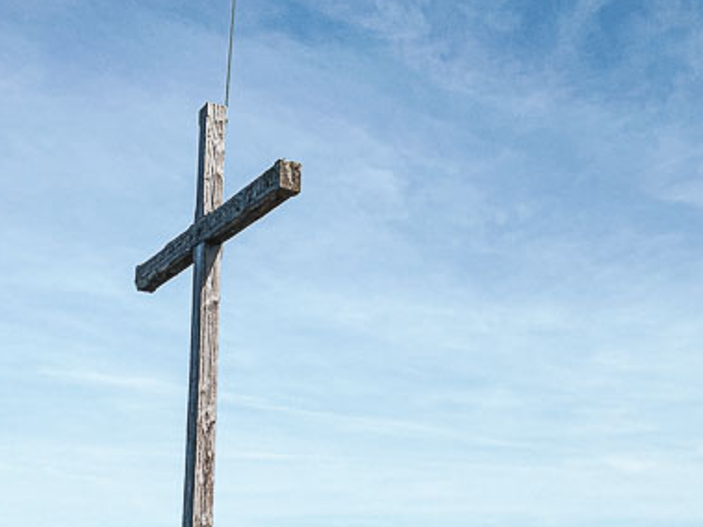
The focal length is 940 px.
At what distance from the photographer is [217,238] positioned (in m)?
17.5

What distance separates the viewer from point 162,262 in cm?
1922

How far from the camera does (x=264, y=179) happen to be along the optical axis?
1582cm

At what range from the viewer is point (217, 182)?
59.5 feet

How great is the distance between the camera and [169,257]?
18912 mm

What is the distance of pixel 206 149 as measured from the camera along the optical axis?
18.5m

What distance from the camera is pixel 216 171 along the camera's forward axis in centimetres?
1820

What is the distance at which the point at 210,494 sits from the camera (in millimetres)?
16148

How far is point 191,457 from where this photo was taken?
16300 mm
